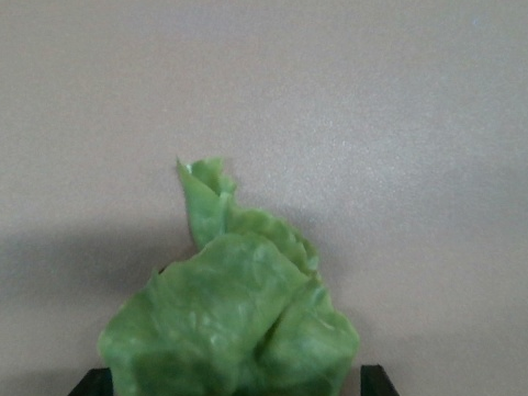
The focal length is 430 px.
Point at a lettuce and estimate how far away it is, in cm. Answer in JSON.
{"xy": [227, 354], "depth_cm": 14.7}
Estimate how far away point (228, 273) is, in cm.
14.8
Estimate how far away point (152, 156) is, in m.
0.169
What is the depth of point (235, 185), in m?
0.169
